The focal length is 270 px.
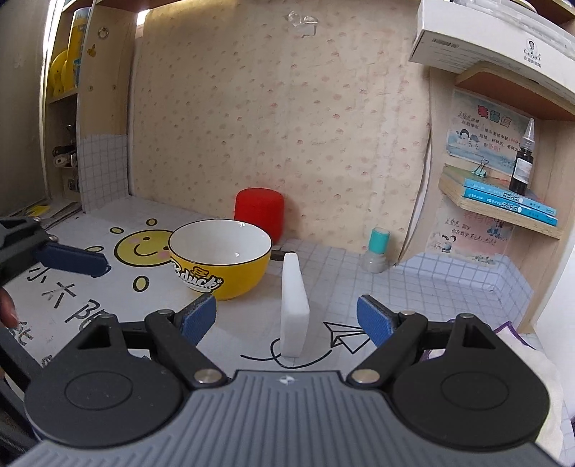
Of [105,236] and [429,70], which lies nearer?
[429,70]

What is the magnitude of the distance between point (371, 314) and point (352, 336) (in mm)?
159

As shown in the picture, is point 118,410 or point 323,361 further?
point 323,361

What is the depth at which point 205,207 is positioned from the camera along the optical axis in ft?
1.676

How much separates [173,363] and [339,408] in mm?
43

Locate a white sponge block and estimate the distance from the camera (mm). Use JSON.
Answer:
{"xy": [294, 309], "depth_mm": 214}

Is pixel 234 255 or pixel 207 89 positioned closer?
pixel 234 255

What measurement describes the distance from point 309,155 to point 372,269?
198 millimetres

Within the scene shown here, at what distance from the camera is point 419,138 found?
335 millimetres

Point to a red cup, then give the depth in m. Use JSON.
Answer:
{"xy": [259, 208], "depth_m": 0.396}

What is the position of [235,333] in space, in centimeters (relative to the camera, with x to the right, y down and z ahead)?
(-5.2, 9.8, 25.3)

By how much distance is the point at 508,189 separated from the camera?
23.5 centimetres

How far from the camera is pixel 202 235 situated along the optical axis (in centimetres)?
32.4

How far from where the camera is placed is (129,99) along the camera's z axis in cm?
47.0

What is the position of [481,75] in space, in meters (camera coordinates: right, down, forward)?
(0.207, -0.171, 0.194)

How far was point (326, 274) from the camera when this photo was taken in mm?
374

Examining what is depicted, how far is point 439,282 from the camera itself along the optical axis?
37.2 cm

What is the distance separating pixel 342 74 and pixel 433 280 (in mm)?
345

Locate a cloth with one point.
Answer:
(528, 362)

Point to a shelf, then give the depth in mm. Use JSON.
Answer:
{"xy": [504, 217], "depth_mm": 220}

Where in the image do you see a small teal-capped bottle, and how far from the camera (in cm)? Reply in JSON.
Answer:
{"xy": [376, 252], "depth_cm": 38.0}

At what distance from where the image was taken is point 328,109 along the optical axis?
0.368 m
